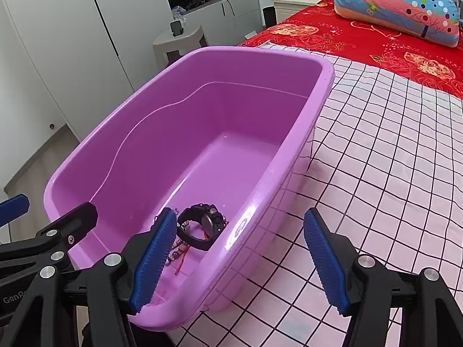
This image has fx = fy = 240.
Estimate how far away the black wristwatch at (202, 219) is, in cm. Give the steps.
Actual size ≈ 6.7 cm
Edges: (185, 243), (214, 205)
Apparent size = sqrt((214 - 185)^2 + (243 - 205)^2) = 48 px
Depth = focal length * actual size / apparent size = 240 * 6.7 / 48 = 33.5 cm
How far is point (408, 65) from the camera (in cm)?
61.5
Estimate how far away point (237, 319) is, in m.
0.26
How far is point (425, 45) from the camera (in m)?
0.71
